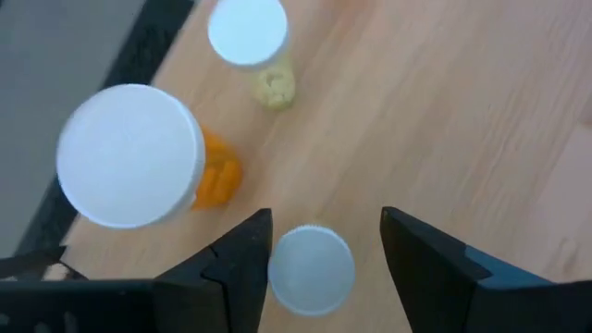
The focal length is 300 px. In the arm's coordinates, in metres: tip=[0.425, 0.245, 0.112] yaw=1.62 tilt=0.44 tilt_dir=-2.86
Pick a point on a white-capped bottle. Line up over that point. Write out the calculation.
White-capped bottle: at (311, 269)
Spot straight below the gripper: (326, 221)
Error right in the picture ≈ -0.005 m
Error up in the picture ≈ -0.015 m
Picture right, in the arm's axes = (cos(yaw), sin(yaw)) = (cos(1.62), sin(1.62)) = (-0.049, 0.999)
Picture up, in the arm's axes = (-sin(yaw), cos(yaw)) = (-0.999, -0.049)
Move = error right · picture right + error up · picture up = -0.005 · (-0.049, 0.999) + (-0.015) · (-0.999, -0.049) = (0.015, -0.004) m
Target = tip + move = (0.425, 0.245) + (0.015, -0.004) = (0.440, 0.241) m
Distance to move = √(0.015² + (-0.004)²) = 0.016 m
Already lined up (within 0.02 m)? 0.016 < 0.02, so yes
